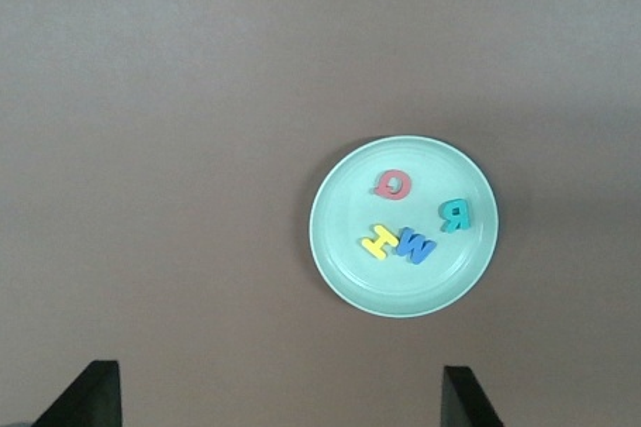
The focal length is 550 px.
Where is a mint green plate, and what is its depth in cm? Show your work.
Position in the image: (392, 286)
Edge pixels: (310, 226), (498, 226)
Span in pixels = 498 − 310 = 188 px
True span ≈ 19.8 cm
Depth = focal length × true span ÷ span in pixels = 550 × 19.8 ÷ 188 = 57.9 cm
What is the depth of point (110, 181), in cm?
58.6
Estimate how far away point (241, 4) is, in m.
0.55
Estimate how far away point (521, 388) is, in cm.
64.5
